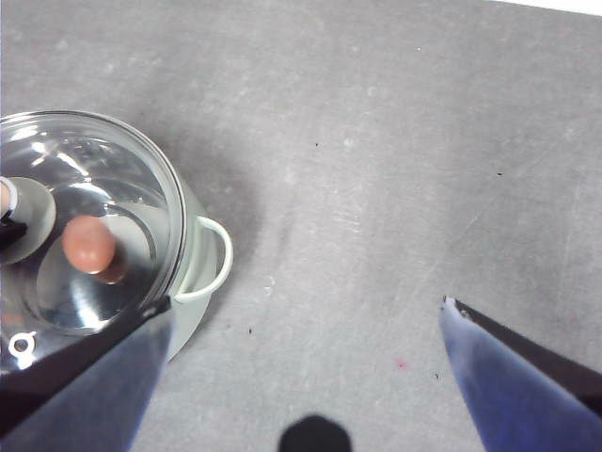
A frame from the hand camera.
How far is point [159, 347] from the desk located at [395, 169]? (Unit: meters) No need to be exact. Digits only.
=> 0.44
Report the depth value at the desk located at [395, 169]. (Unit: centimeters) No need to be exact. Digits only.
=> 51
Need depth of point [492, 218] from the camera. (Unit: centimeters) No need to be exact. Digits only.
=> 49
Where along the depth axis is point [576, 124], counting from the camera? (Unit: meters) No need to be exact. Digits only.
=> 0.53
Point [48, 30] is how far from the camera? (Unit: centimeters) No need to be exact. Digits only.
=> 58
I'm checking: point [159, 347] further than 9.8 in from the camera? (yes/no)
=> No.
